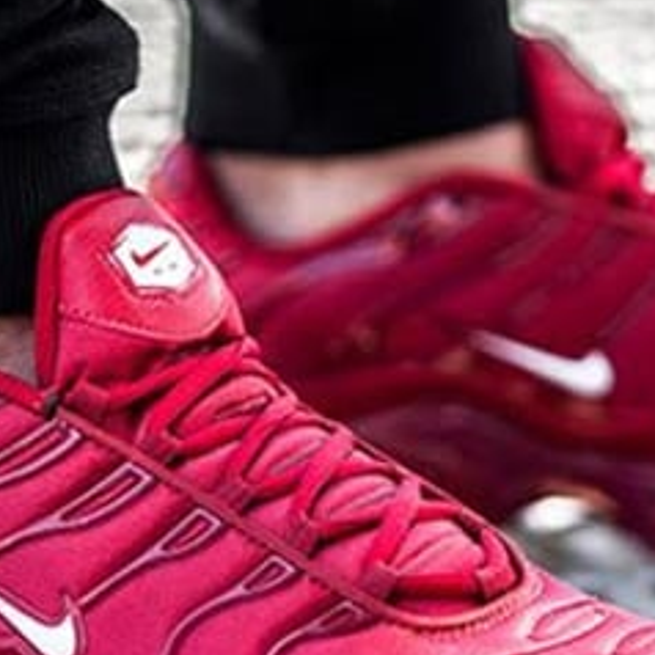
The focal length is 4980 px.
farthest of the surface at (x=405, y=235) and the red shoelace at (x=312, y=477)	the surface at (x=405, y=235)
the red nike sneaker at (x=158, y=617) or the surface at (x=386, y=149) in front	the red nike sneaker at (x=158, y=617)
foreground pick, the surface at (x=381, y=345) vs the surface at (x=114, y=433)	the surface at (x=114, y=433)
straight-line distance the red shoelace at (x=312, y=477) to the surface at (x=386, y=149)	0.9 feet
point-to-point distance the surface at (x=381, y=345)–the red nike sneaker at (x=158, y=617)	0.9 feet
